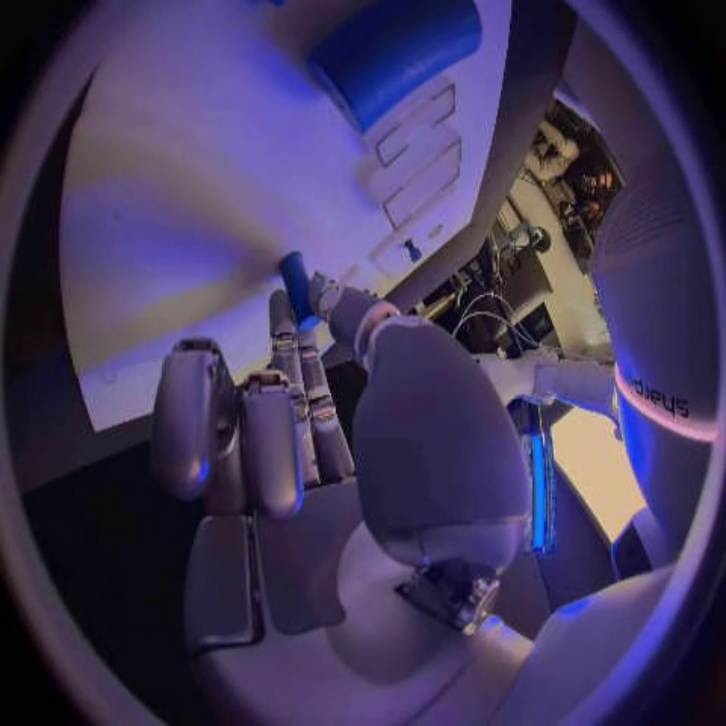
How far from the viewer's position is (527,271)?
115.6 cm

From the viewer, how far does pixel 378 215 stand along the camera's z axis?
0.508 feet

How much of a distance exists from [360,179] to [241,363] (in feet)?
0.639

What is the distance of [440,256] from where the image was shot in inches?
14.81

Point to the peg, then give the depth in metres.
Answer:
[295,283], 0.114 metres

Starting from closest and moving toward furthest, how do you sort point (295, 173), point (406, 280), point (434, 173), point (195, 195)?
point (195, 195) < point (295, 173) < point (434, 173) < point (406, 280)

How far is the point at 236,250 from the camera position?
3.82 inches

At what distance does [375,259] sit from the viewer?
0.214 metres

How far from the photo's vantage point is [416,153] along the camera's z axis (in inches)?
3.81

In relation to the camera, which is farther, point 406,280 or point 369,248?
point 406,280

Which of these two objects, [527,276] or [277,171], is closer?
[277,171]

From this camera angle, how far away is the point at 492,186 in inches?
8.74

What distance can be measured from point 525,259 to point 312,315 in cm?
174.5

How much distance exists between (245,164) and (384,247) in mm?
160

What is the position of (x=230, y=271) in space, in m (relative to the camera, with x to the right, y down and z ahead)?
(-0.078, -0.044, 0.105)

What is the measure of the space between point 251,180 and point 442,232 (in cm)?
26.7

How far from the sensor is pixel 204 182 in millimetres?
58

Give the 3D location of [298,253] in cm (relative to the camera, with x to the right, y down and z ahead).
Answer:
(-3.9, -5.6, 12.0)
